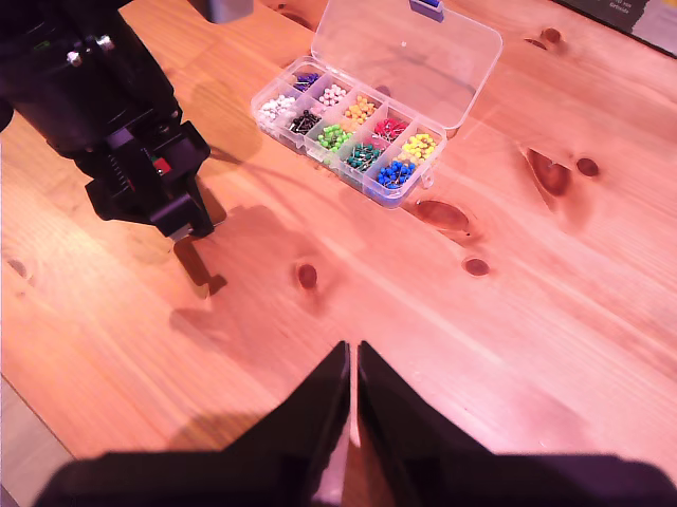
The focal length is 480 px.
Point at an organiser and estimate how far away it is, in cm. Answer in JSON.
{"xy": [413, 57], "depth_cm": 37.1}
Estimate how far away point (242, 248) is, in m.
0.297
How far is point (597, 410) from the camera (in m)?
0.248
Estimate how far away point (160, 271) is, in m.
0.291
